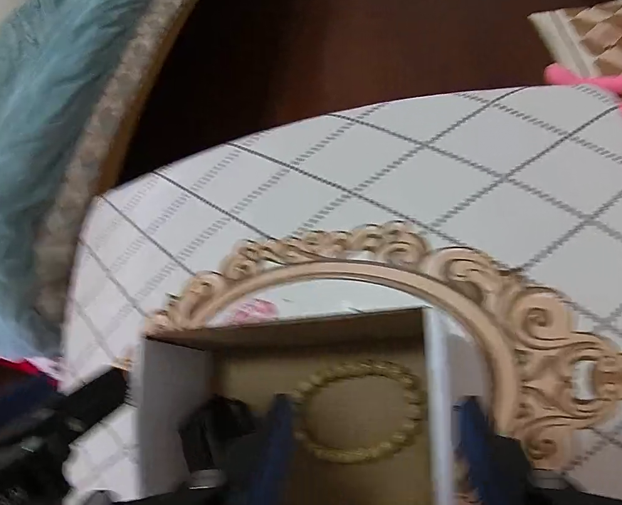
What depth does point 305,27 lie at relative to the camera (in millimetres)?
1164

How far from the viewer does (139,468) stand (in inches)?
7.62

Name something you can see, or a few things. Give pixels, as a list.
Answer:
- gold beaded bracelet (360, 413)

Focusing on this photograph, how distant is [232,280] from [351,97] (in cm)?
79.7

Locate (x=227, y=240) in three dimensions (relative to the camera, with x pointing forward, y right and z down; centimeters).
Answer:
(31.5, -6.9, -1.1)

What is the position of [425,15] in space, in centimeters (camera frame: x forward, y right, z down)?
(97.8, 30.6, -73.1)

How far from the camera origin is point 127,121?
0.658 m

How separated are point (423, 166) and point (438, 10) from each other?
102.5cm

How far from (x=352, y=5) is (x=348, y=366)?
1.289 m

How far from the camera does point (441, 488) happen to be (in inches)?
4.99

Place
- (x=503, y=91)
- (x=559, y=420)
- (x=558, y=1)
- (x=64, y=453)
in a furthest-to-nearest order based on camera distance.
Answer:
(x=558, y=1)
(x=503, y=91)
(x=559, y=420)
(x=64, y=453)

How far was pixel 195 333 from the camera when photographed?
0.217 m

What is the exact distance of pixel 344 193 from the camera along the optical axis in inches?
11.12

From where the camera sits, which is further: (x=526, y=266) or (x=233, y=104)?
(x=233, y=104)

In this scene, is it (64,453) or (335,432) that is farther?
(335,432)

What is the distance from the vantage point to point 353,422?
8.58 inches

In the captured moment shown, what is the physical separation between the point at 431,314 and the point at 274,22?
1.430 m

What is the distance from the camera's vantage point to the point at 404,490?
0.190 meters
